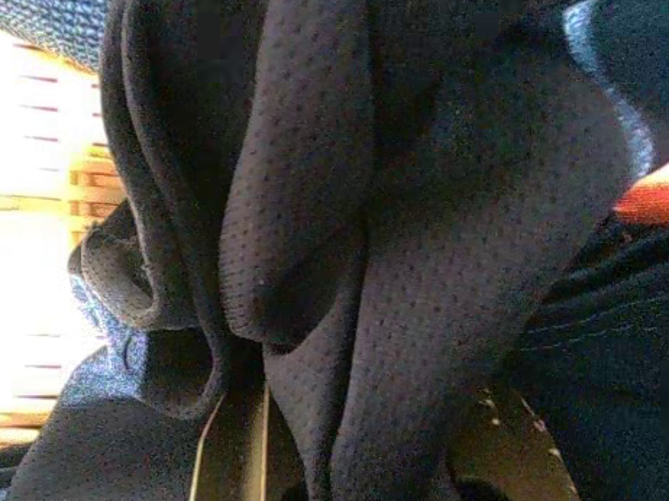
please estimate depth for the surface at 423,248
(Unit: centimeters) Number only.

6.0

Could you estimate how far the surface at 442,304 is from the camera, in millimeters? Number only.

60

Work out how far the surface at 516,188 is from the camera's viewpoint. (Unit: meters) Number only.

0.059

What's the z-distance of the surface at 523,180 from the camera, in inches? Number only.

2.3

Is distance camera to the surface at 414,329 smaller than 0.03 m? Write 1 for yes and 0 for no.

0

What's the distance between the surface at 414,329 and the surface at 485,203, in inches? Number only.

0.6

